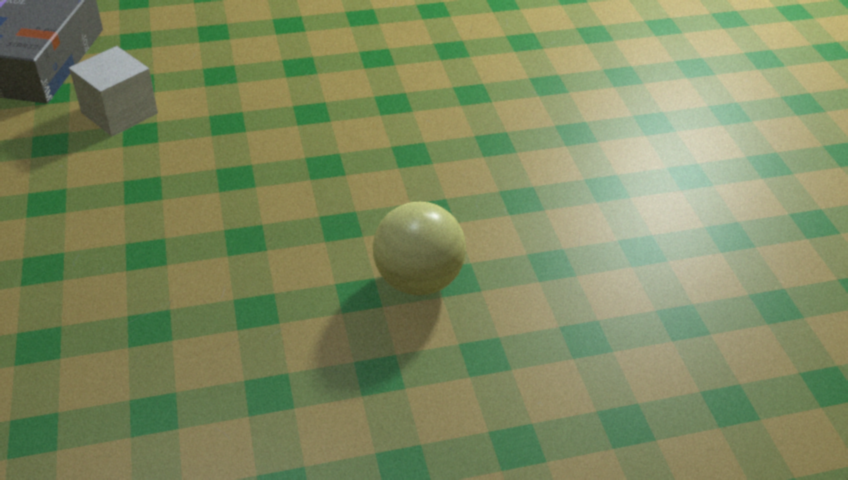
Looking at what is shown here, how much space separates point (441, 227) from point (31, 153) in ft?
0.730

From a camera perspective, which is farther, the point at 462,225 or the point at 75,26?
the point at 75,26

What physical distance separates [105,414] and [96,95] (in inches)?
7.07

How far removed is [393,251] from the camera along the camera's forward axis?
0.390 metres

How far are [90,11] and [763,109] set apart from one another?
1.238 ft

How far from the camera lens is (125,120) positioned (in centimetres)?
48.7

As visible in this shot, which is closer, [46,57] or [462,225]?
[462,225]

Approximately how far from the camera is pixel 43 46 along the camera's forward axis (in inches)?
19.39

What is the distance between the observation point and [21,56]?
0.485m

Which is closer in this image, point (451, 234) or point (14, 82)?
point (451, 234)

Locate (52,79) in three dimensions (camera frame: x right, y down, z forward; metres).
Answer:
(-0.196, -0.085, 0.504)

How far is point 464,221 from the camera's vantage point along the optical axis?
44.9 cm

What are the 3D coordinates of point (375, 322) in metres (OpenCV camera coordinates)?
(-0.020, 0.035, 0.403)

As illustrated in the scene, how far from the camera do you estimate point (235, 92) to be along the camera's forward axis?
0.516m

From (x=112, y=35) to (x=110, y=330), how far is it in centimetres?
22.7

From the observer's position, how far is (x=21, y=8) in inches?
20.39

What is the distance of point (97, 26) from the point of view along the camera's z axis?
0.547m
